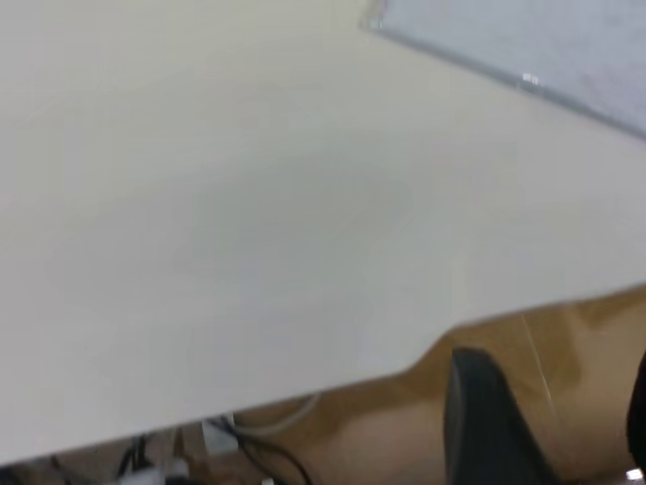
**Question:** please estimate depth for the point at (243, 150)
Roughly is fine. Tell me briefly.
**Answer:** 50 centimeters, roughly.

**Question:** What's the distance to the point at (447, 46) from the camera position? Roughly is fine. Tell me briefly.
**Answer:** Its depth is about 52 centimeters.

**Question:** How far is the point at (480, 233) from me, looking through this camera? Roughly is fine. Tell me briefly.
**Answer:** Looks like 47 centimeters.

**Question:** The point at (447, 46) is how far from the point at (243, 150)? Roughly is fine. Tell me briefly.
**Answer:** I get 19 centimeters.

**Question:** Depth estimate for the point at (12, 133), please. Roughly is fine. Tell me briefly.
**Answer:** Looks like 50 centimeters.

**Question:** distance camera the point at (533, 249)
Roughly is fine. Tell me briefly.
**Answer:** That's 47 centimeters.

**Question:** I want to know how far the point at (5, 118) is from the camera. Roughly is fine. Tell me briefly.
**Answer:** 50 centimeters, roughly.

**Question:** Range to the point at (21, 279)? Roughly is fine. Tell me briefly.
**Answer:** Looks like 47 centimeters.

